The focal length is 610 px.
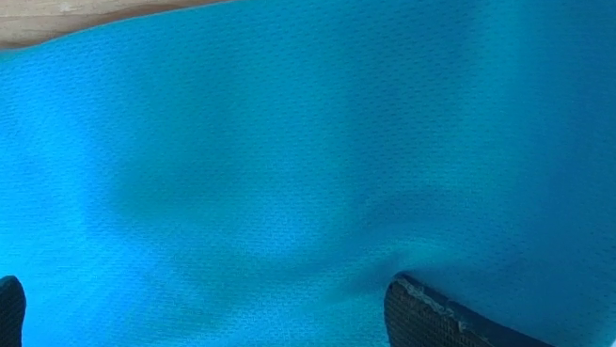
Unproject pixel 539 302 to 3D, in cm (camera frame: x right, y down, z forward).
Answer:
(5.1, 2.9, 14.3)

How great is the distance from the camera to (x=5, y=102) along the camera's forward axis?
14.8cm

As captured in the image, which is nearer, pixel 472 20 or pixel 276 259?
pixel 472 20

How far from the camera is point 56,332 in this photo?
164 mm

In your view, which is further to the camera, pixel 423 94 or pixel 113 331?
pixel 113 331

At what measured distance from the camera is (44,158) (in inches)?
5.94

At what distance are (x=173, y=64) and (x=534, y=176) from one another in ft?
0.269

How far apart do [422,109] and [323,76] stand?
2.2 centimetres

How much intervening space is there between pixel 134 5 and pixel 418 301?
0.092m

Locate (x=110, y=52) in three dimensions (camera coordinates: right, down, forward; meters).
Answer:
(-0.047, -0.029, 0.140)

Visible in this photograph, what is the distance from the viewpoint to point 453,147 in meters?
0.136

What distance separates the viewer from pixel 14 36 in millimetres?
146

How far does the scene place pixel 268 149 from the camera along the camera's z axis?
0.141 m

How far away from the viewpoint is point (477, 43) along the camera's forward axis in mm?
128

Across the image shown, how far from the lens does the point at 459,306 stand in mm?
124

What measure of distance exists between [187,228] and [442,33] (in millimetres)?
72

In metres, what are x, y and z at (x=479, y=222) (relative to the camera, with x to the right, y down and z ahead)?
(0.037, 0.011, 0.140)

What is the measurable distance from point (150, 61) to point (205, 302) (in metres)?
0.062

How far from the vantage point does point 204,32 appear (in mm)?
136
